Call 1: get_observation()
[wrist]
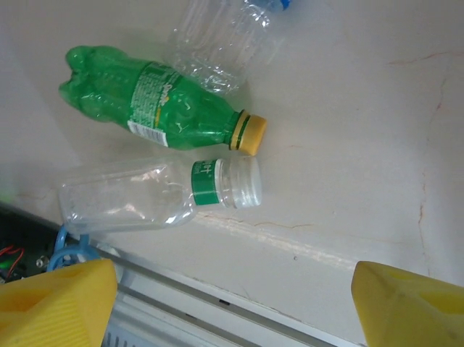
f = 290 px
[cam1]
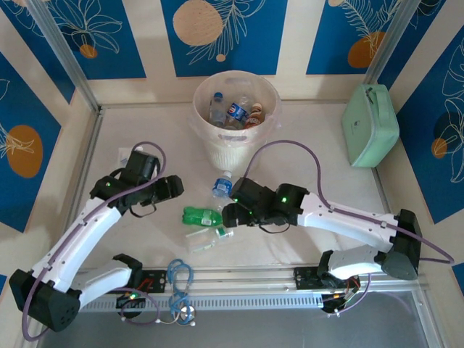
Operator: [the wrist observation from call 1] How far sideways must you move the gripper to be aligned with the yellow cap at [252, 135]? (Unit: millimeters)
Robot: 13 mm to the right
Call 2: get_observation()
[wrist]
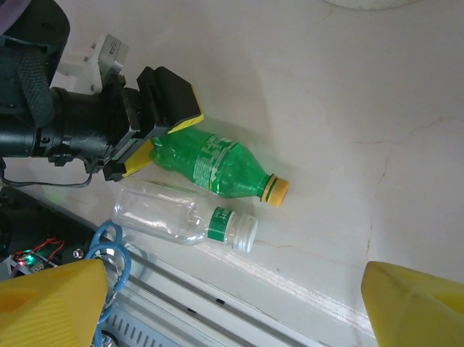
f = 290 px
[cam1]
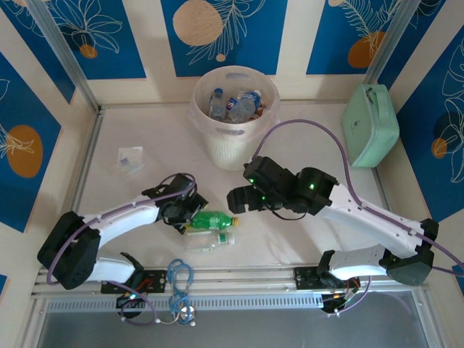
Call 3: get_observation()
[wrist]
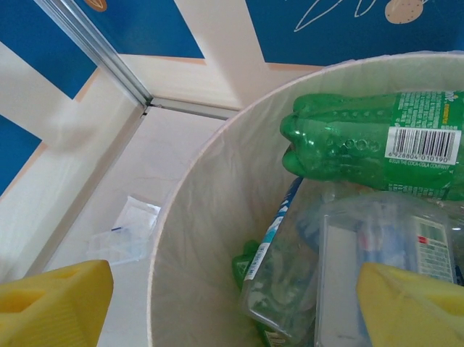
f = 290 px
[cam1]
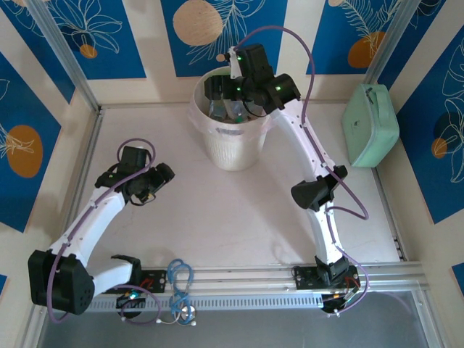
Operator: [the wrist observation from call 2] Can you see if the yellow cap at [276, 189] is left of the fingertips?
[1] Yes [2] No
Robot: 2
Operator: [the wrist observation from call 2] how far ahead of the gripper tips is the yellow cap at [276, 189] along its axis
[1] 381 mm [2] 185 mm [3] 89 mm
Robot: 2
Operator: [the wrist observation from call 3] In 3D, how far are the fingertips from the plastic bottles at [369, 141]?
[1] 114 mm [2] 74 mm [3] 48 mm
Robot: 1
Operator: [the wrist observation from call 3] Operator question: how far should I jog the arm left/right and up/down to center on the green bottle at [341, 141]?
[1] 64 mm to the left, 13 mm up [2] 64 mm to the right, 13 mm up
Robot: 2
